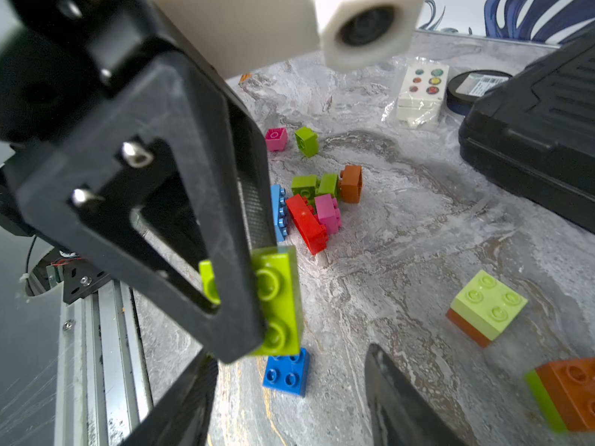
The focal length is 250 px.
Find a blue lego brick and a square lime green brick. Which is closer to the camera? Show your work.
Blue lego brick: at (286, 368), depth ~ 20.5 cm
Square lime green brick: at (486, 303), depth ~ 18.0 cm
Compare the depths: 18.0 < 20.5
Closer to the camera: square lime green brick
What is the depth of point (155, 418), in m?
0.06
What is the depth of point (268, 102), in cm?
53.6
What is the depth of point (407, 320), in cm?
22.1
